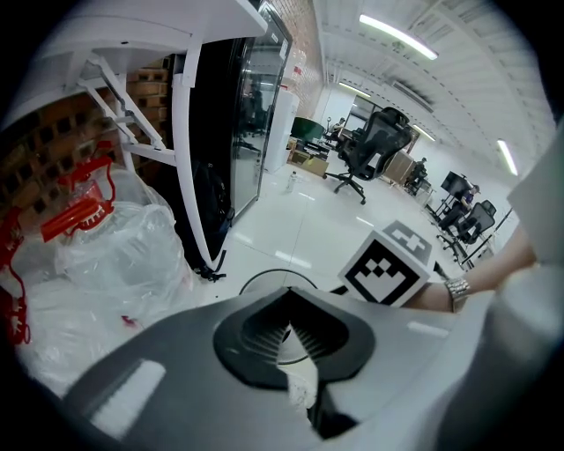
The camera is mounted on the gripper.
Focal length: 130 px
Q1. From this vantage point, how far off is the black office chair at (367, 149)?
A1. about 114.5 cm

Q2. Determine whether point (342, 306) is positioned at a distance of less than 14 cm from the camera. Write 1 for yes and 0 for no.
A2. 1

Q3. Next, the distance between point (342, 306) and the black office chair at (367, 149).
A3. about 157.8 cm

